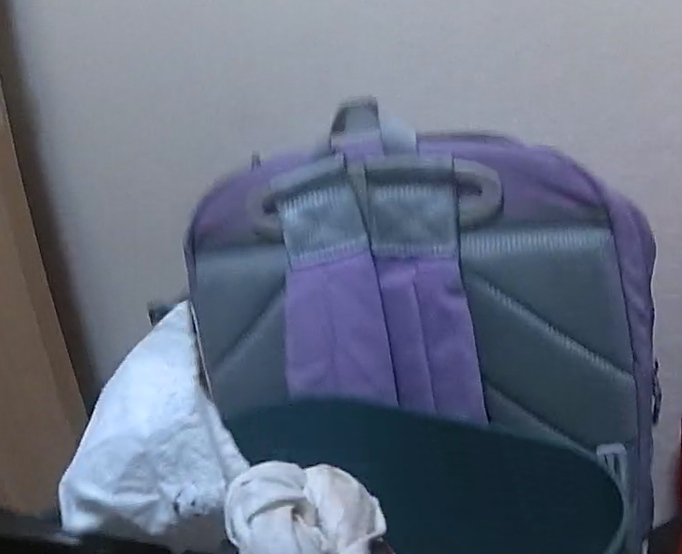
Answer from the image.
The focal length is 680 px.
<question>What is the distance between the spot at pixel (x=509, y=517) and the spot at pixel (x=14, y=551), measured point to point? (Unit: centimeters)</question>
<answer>Roughly 24.8cm in a straight line.</answer>
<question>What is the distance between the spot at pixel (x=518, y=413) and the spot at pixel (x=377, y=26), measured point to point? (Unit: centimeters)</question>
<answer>Roughly 36.1cm in a straight line.</answer>
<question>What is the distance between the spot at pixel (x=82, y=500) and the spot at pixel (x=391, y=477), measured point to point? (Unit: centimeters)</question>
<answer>Roughly 20.3cm in a straight line.</answer>
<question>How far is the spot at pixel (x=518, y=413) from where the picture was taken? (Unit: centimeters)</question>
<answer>Roughly 38.3cm.</answer>
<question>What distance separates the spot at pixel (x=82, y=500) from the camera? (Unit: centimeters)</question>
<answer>Approximately 18.4cm.</answer>
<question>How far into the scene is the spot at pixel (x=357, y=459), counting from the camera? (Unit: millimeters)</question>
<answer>The depth is 362mm.</answer>
